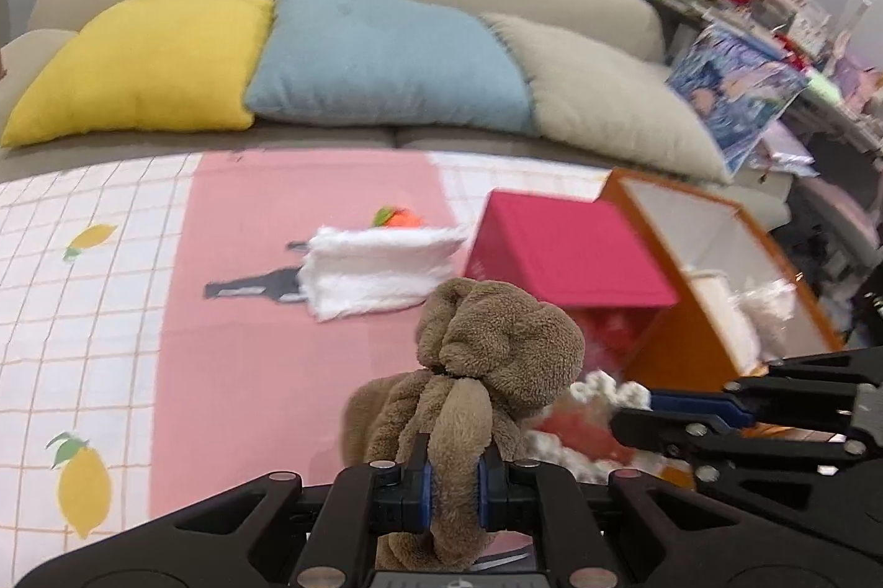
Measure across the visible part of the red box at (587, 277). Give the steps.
Physical size ≈ 15.2 cm
Edges: (488, 199), (650, 327)
Size in the image = √((650 − 488)² + (327 − 199)²) = 206 px
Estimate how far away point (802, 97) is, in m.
0.956
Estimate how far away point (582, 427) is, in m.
0.194
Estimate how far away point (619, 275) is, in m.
0.302
